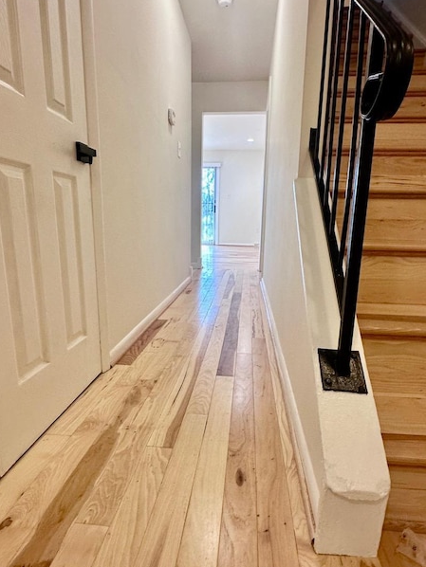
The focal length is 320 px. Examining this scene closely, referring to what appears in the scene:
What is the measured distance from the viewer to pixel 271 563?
0.67m

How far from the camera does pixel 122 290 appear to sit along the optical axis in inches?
68.1

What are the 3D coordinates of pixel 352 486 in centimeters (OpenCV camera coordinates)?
(29, 42, 64)

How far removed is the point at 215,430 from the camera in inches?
43.4

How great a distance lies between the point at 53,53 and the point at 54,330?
3.13ft

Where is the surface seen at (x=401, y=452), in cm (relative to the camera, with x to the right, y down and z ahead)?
(48, 43, 78)

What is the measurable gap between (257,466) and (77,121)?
1.40 meters

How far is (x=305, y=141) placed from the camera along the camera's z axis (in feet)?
4.20

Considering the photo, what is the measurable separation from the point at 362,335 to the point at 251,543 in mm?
605

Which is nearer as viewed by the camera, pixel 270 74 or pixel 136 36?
pixel 136 36

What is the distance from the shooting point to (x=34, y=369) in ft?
3.41

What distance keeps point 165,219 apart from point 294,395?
1862 millimetres

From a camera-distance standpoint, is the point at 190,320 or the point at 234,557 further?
the point at 190,320

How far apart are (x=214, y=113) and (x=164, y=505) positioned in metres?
4.37

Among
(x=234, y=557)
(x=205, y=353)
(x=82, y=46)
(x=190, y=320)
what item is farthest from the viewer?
(x=190, y=320)

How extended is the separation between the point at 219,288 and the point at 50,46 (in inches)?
101

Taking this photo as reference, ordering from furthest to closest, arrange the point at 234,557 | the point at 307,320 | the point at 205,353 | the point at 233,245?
the point at 233,245 → the point at 205,353 → the point at 307,320 → the point at 234,557

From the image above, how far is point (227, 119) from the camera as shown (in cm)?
558

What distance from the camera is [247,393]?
135 cm

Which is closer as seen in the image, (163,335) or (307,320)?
(307,320)

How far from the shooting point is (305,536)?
0.73 m

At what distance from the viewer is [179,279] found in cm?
317

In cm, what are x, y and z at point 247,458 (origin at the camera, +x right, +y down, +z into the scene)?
(11, 55, 97)
